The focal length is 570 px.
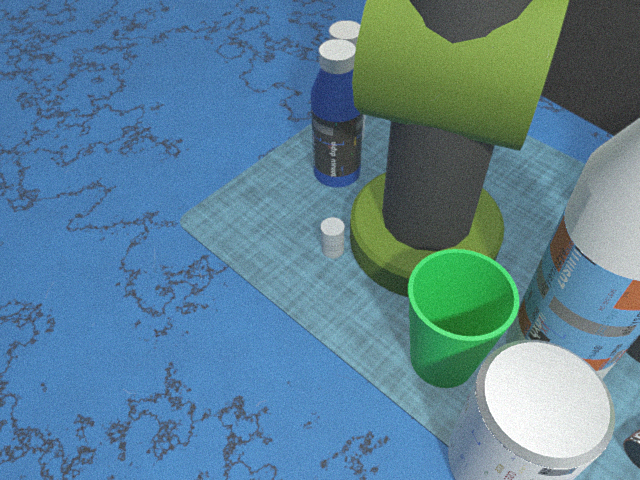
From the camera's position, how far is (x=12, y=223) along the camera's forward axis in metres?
0.549

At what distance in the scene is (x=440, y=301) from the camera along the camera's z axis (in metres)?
0.433

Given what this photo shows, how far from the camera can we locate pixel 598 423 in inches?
11.96

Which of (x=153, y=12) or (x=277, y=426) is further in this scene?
(x=153, y=12)

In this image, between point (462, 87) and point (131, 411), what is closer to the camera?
point (462, 87)

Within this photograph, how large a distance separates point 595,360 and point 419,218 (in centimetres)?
15.6

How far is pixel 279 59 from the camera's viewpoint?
70.7 centimetres

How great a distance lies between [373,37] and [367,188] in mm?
194

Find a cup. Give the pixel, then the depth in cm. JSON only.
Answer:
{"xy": [457, 308], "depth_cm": 43.7}

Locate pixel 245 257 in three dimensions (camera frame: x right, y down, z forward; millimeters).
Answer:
(-67, 16, 515)

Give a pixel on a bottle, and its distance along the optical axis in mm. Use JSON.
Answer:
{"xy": [336, 117], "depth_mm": 498}

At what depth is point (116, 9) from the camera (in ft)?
2.586

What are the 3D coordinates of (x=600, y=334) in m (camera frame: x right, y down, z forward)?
(0.175, 0.059, 0.358)

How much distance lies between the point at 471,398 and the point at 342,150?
0.270 meters

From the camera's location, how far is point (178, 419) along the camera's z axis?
16.76 inches

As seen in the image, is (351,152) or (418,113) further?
(351,152)

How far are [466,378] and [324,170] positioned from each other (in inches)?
9.30

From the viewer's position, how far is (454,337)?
35.6cm

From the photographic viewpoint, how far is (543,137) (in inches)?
23.98
